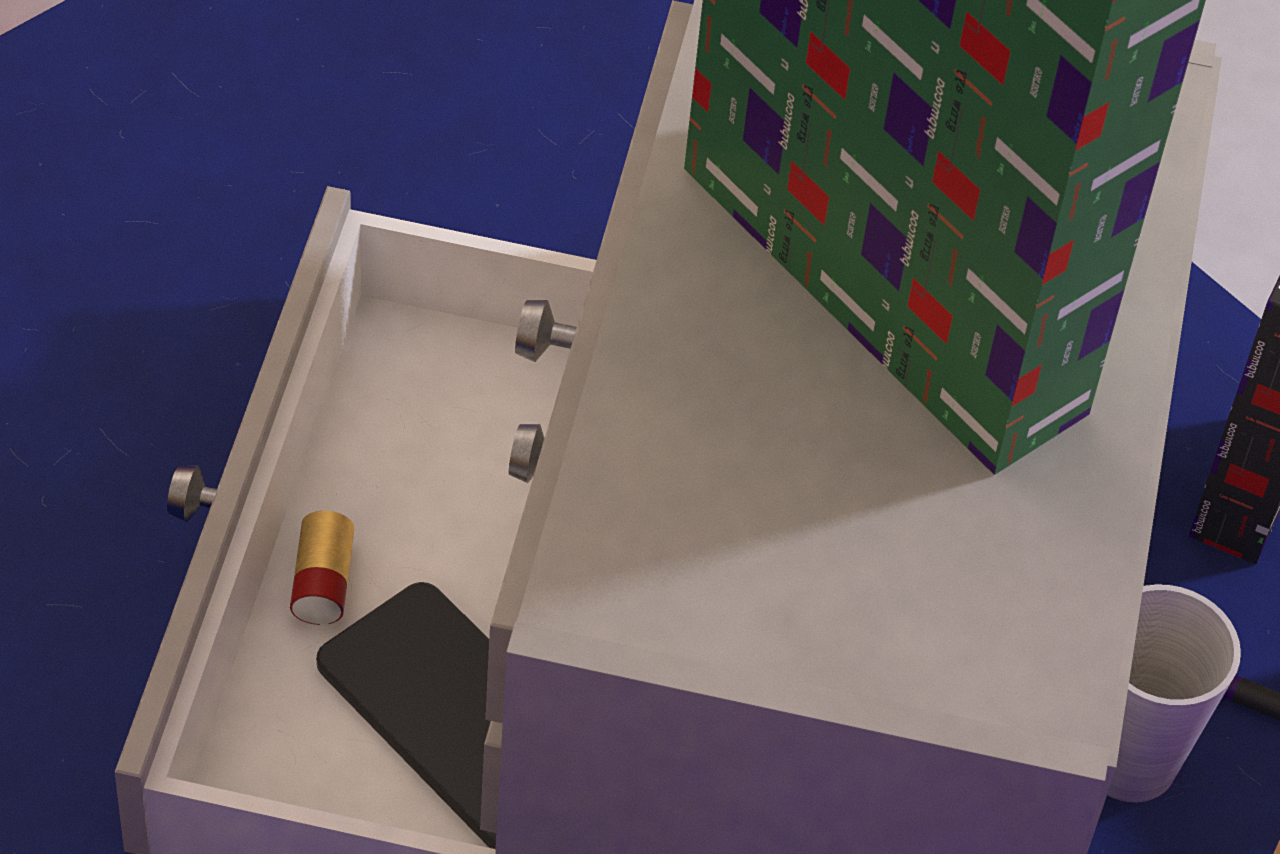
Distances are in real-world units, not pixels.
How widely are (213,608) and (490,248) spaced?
0.26m

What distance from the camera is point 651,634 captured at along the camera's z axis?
51.52 inches

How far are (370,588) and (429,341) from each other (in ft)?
0.51

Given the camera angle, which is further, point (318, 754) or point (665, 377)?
point (318, 754)

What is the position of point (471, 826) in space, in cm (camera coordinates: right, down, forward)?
(-7.8, 18.5, 155.3)

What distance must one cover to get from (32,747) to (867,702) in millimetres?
479

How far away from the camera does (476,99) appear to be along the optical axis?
1855 millimetres

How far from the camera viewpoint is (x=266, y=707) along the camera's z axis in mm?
1590

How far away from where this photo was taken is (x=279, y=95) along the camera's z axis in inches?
72.74

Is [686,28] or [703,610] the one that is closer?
[703,610]

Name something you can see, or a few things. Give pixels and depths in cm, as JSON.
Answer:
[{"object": "battery", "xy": [322, 567], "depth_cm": 160.8}]

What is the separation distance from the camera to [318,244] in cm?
167.1

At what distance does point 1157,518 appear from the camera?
1711 millimetres

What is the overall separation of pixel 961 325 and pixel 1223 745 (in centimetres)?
39.3

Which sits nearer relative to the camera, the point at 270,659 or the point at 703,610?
the point at 703,610

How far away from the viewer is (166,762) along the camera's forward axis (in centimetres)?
150.2

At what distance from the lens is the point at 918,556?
1339mm

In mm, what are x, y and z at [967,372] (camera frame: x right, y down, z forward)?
(131, -22, 1343)
